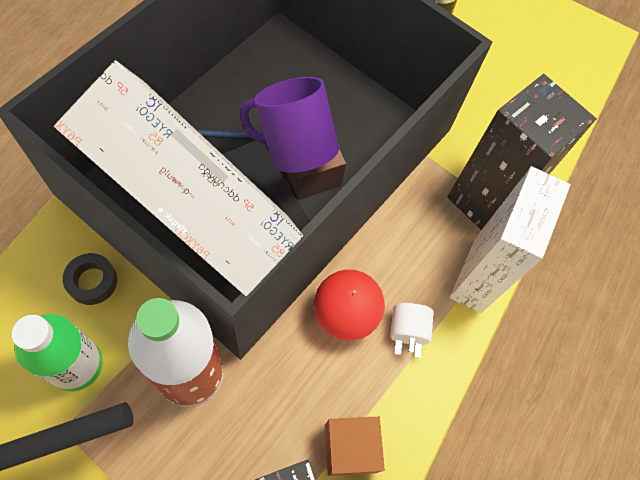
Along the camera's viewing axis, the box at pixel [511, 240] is 55.9 centimeters out.
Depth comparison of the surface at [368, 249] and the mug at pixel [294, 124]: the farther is the surface at [368, 249].
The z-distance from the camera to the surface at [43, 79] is 59.5 centimeters.
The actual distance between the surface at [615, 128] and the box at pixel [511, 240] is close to 128.4 centimeters.
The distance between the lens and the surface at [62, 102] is 63.1 centimeters.
